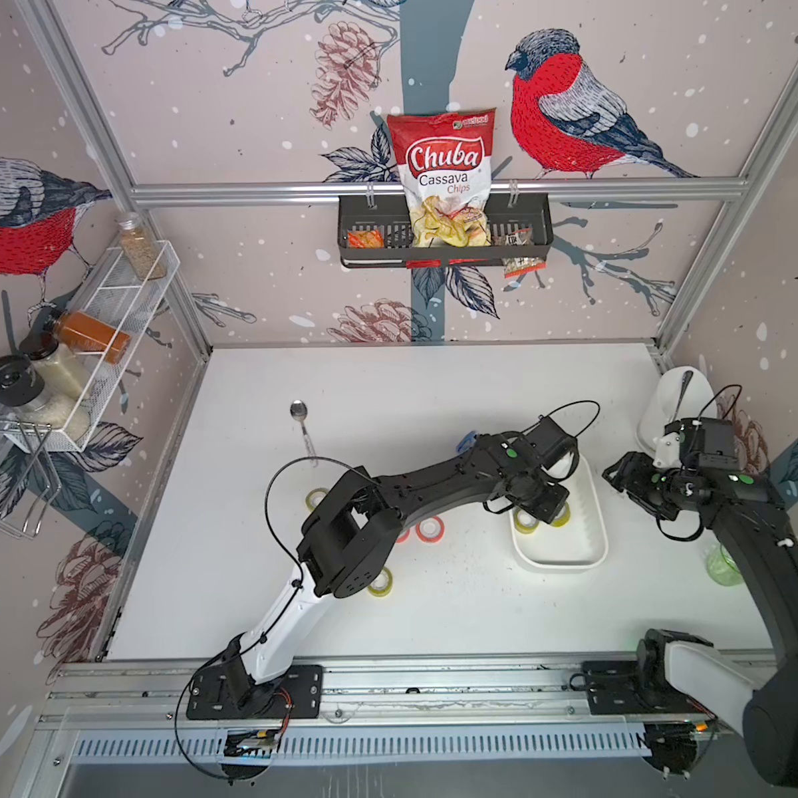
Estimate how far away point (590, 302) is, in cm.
121.0
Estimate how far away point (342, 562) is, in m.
0.523
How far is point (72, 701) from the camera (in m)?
0.753
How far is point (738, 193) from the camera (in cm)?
93.7
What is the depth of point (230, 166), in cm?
92.2
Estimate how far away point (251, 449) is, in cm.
103.0
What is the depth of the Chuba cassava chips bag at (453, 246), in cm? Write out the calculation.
Opposite edges: (415, 247), (491, 244)
True span ≈ 14.1 cm
Span in the image = √((491 − 415)² + (247 − 244)²) = 76 px
Focal length ≈ 480 px
Depth = focal length × true span / span in the image = 480 × 14.1 / 76 = 89.1 cm
